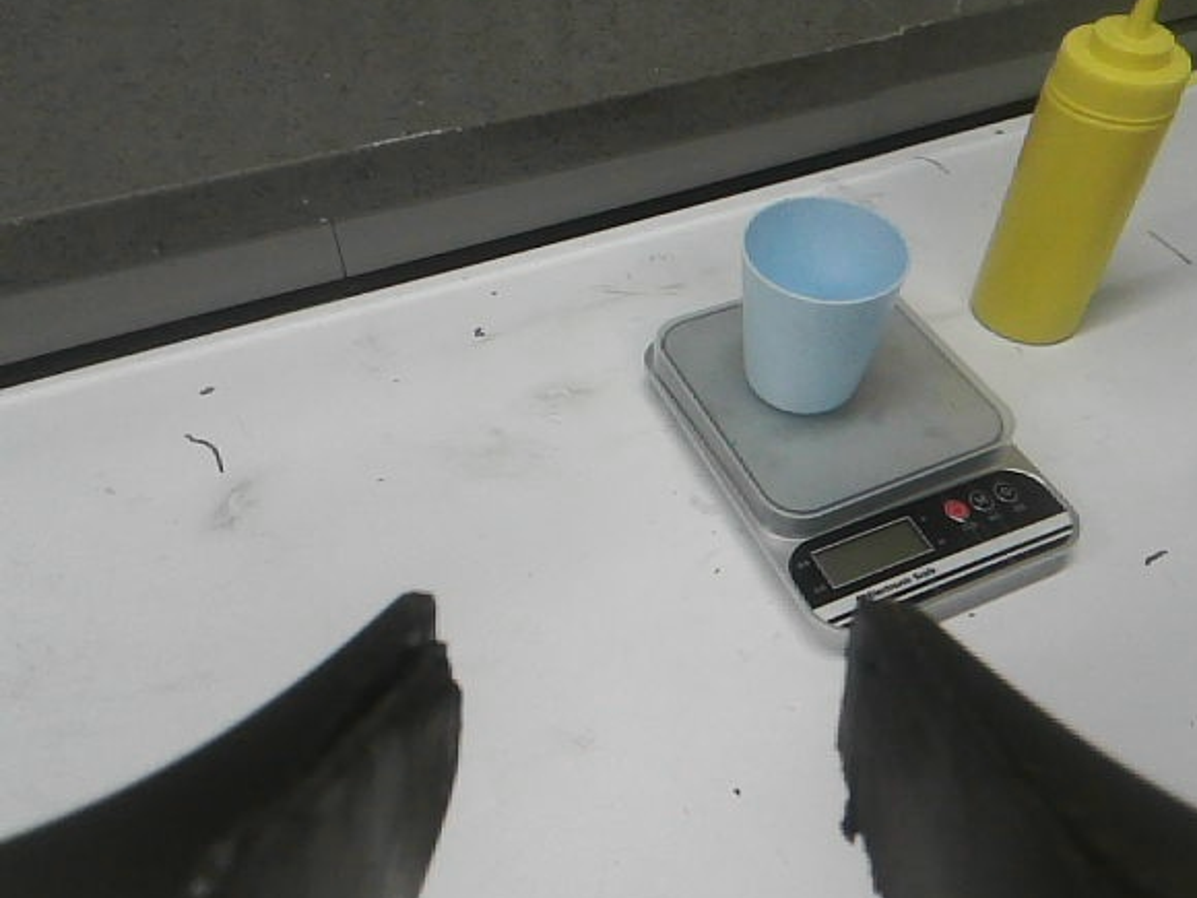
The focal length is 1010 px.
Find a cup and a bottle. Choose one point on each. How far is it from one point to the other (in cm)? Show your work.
Cup: at (822, 259), depth ≈ 47.9 cm
Bottle: at (1121, 73), depth ≈ 47.4 cm
Difference in the image plane ≈ 16.1 cm
Depth difference = 47.9 − 47.4 = 0.5 cm
Distance = √(difference in the image plane² + depth difference²) = √(16.1² + 0.5²) = 16.1 cm
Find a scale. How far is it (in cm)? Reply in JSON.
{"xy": [900, 496], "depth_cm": 47.6}
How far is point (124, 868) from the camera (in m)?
0.065
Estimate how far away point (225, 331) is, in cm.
59.2
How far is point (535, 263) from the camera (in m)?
0.626
